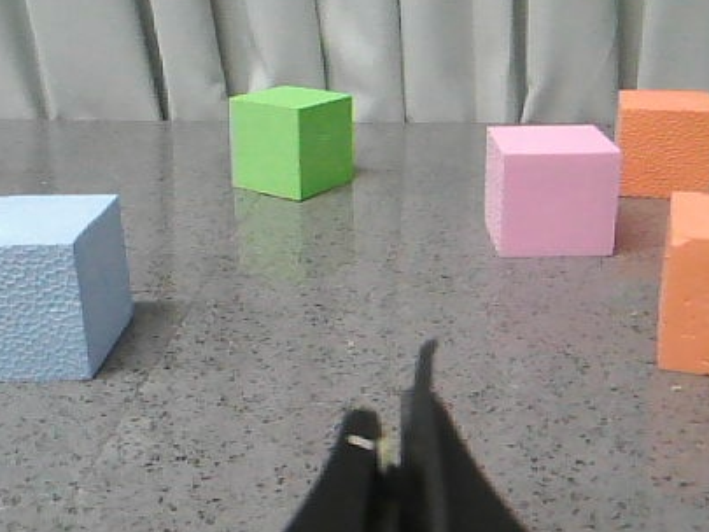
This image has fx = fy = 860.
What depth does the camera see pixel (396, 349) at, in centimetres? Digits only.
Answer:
37.0
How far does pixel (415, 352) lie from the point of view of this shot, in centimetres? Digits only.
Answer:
36.8
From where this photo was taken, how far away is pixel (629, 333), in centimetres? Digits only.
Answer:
37.8
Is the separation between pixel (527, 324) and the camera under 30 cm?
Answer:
no
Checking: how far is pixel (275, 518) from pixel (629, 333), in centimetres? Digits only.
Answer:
18.7
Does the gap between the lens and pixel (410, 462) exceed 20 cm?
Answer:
no
